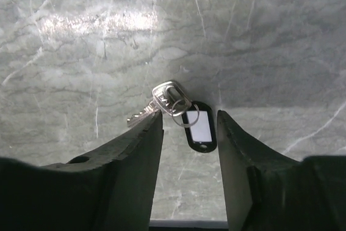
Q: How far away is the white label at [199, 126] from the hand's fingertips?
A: Around 2.5 cm, I'd say.
